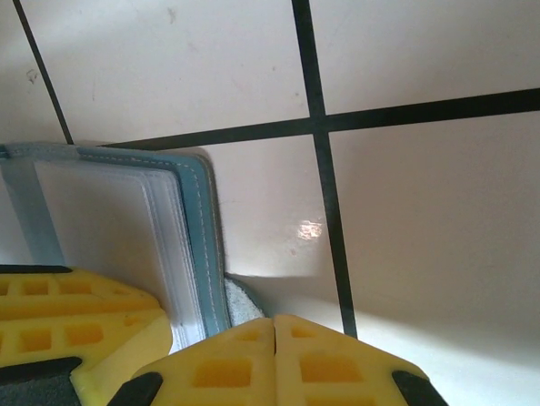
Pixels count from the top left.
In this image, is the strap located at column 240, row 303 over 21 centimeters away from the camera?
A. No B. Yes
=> A. No
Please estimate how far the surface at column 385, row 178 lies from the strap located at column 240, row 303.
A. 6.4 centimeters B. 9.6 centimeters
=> A. 6.4 centimeters
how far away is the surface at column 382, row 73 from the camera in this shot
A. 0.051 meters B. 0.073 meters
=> B. 0.073 meters
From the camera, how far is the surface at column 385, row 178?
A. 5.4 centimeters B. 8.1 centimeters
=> B. 8.1 centimeters
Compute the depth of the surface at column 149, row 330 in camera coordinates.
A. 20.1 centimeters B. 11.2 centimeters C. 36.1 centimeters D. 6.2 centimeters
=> B. 11.2 centimeters
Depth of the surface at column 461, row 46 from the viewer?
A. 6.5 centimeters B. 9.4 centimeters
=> A. 6.5 centimeters
